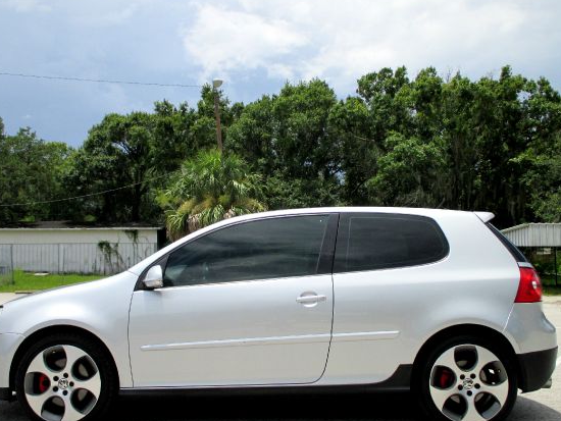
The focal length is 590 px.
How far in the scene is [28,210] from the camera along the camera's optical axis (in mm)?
46514

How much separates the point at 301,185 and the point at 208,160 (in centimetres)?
1197

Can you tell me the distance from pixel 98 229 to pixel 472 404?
30803 millimetres

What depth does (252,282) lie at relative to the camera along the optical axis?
14.5 ft

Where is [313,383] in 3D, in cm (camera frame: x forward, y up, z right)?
(432, -128, 24)

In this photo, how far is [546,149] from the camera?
1269 inches

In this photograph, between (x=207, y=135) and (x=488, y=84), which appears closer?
(x=488, y=84)

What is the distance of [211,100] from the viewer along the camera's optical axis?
138 feet

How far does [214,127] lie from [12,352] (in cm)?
3733

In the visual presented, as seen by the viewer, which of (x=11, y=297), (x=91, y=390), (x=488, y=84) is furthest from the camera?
(x=488, y=84)

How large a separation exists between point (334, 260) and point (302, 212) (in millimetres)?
517

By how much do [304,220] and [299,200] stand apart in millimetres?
29002

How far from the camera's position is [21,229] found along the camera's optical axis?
33.7 m

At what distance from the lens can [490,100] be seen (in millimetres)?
32137

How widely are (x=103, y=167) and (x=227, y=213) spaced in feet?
81.6

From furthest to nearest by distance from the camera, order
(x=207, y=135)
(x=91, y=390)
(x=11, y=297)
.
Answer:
(x=207, y=135), (x=11, y=297), (x=91, y=390)

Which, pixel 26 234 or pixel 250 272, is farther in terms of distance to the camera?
pixel 26 234

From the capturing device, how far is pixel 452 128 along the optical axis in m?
32.4

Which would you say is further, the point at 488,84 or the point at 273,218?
the point at 488,84

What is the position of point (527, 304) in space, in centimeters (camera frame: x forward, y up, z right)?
(441, -70, 183)

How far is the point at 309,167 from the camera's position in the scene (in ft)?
119

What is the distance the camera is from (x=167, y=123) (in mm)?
40822

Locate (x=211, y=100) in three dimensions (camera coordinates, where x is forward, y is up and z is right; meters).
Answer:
(41.95, 7.89, -4.94)
